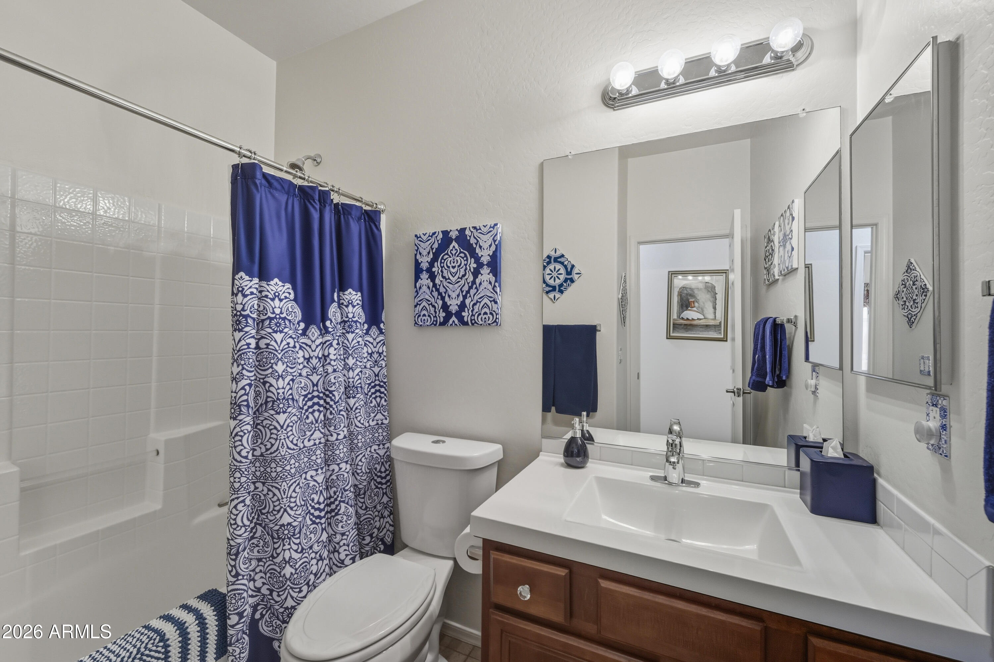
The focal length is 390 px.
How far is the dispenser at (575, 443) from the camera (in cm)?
138.9
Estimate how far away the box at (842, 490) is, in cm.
105.6
